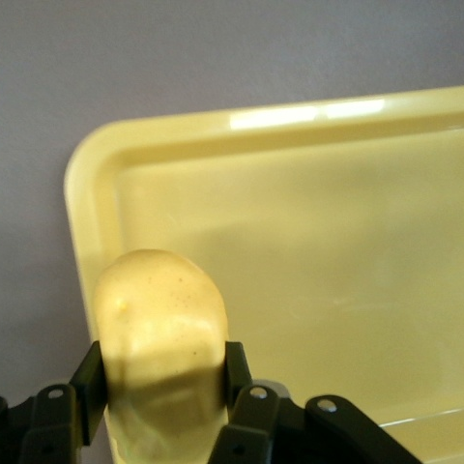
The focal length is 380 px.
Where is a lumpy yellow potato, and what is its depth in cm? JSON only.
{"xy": [159, 308], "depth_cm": 13.7}
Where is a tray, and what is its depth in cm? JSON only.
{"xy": [337, 217], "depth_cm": 25.4}
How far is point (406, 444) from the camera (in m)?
0.275
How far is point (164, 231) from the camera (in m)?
0.243
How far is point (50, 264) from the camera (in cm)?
23.8
